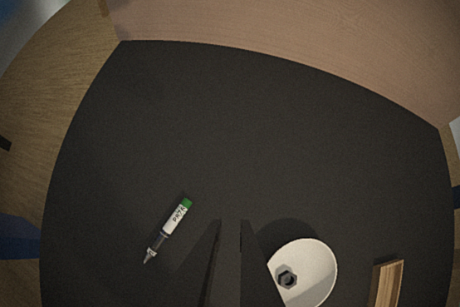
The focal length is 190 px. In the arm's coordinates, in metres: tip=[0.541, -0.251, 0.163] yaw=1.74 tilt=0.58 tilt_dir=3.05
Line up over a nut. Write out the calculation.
Nut: pixel (290, 282)
Spot straight below the gripper: (220, 224)
Error right in the picture: about 0.131 m
Error up in the picture: about -0.118 m
Picture right, in the arm's axes = (cos(yaw), sin(yaw)) = (cos(1.74), sin(1.74)) = (-0.168, 0.986)
Picture up, in the arm's axes = (-sin(yaw), cos(yaw)) = (-0.986, -0.168)
Move = error right * picture right + error up * picture up = 0.131 * (-0.168, 0.986) + (-0.118) * (-0.986, -0.168) = (0.094, 0.149) m
New position = tip + move = (0.541, -0.251) + (0.094, 0.149) = (0.635, -0.102) m
Distance to move = sqrt(0.094^2 + 0.149^2) = 0.176 m
Already lined up (within 0.02 m)? 0.176 >= 0.02, so no
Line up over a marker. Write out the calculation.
Marker: pixel (168, 229)
Spot straight below the gripper: (220, 224)
Error right in the picture: about -0.091 m
Error up in the picture: about -0.015 m
Picture right, in the arm's axes = (cos(yaw), sin(yaw)) = (cos(1.74), sin(1.74)) = (-0.168, 0.986)
Picture up, in the arm's axes = (-sin(yaw), cos(yaw)) = (-0.986, -0.168)
Move = error right * picture right + error up * picture up = -0.091 * (-0.168, 0.986) + (-0.015) * (-0.986, -0.168) = (0.030, -0.087) m
New position = tip + move = (0.541, -0.251) + (0.030, -0.087) = (0.571, -0.338) m
Distance to move = sqrt(0.030^2 + (-0.087)^2) = 0.092 m
Already lined up (within 0.02 m)? 0.092 >= 0.02, so no
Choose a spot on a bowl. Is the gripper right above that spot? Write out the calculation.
Bowl: pixel (309, 271)
Spot straight below the gripper: (220, 224)
Error right in the picture: about 0.175 m
Error up in the picture: about -0.104 m
Picture right, in the arm's axes = (cos(yaw), sin(yaw)) = (cos(1.74), sin(1.74)) = (-0.168, 0.986)
Picture up, in the arm's axes = (-sin(yaw), cos(yaw)) = (-0.986, -0.168)
Move = error right * picture right + error up * picture up = 0.175 * (-0.168, 0.986) + (-0.104) * (-0.986, -0.168) = (0.073, 0.190) m
New position = tip + move = (0.541, -0.251) + (0.073, 0.190) = (0.614, -0.061) m
Distance to move = sqrt(0.073^2 + 0.190^2) = 0.204 m
Lined up (within 0.02 m)? 0.204 >= 0.02, so no
